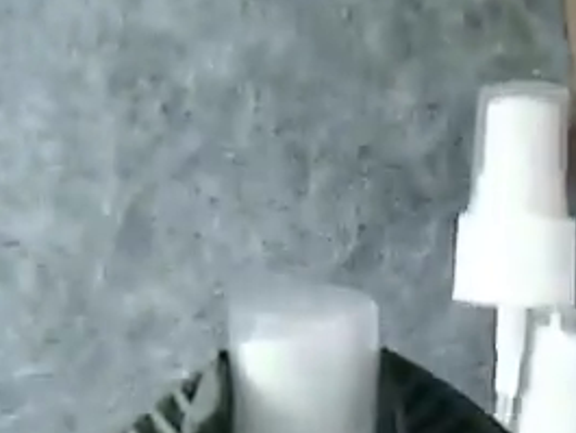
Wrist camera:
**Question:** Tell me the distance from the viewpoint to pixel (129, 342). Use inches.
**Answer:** 7.6 inches

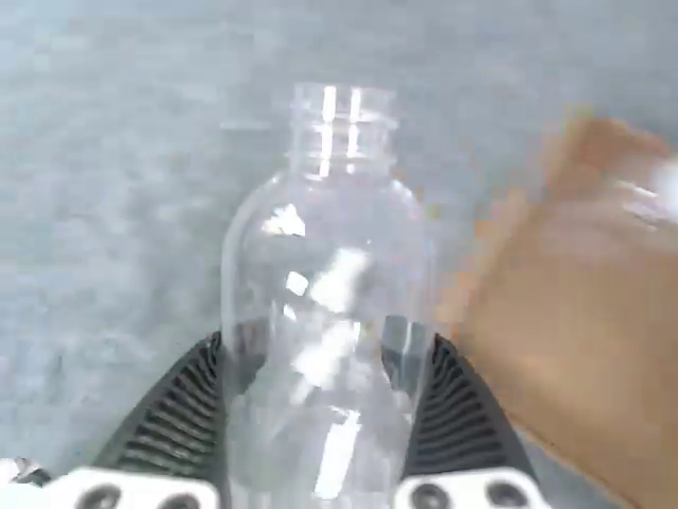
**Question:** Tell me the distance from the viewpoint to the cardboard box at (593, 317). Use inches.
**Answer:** 10.9 inches

